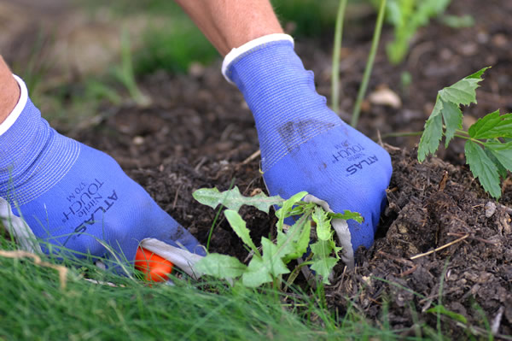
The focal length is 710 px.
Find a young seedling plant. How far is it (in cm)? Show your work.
Location: (283, 242)
Edges: (200, 261), (360, 221)
Size in the image = sqrt((360 - 200)**2 + (261 - 221)**2) = 165 px
True size ~ 12.1 cm
Distance = focal length * true size / size in the image = 710 * 12.1 / 165 = 52.1 cm
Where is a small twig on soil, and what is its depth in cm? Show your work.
Location: (439, 248)
Edges: (410, 259), (468, 236)
Size in the image = sqrt((468 - 410)**2 + (259 - 236)**2) = 62 px
True size ~ 4.6 cm
Distance = focal length * true size / size in the image = 710 * 4.6 / 62 = 52.7 cm
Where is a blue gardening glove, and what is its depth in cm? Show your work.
Location: (310, 138)
Edges: (243, 46), (373, 239)
Size in the image = sqrt((373 - 243)**2 + (239 - 46)**2) = 233 px
True size ~ 19.3 cm
Distance = focal length * true size / size in the image = 710 * 19.3 / 233 = 58.8 cm
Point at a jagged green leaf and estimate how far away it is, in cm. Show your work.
Location: (235, 199)
Edges: (192, 195), (282, 202)
Size in the image = sqrt((282 - 192)**2 + (202 - 195)**2) = 90 px
True size ~ 7.0 cm
Distance = focal length * true size / size in the image = 710 * 7.0 / 90 = 55.2 cm
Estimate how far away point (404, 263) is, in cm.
51.7
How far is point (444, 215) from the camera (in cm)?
53.3
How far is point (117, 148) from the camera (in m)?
0.79
